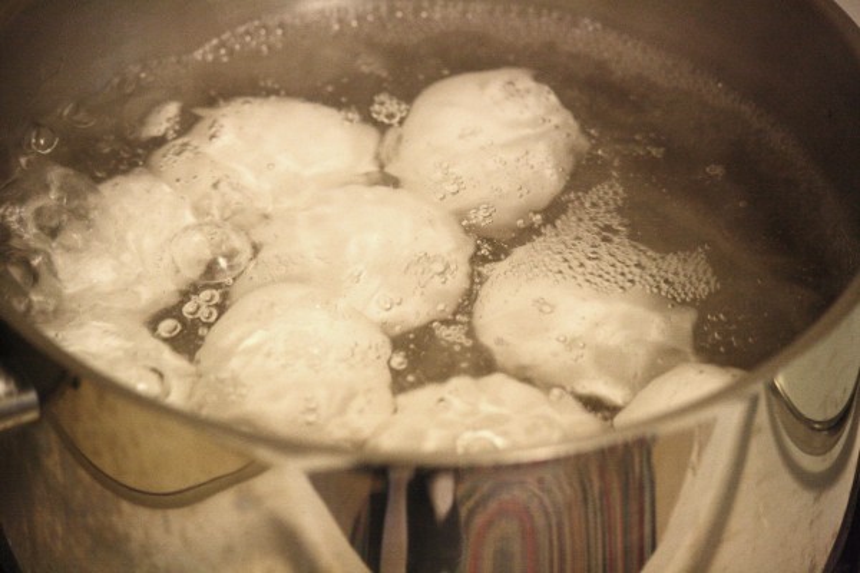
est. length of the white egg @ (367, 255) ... 5.1 cm
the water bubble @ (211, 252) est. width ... 1.9 cm
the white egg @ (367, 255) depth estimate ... 34.7 cm
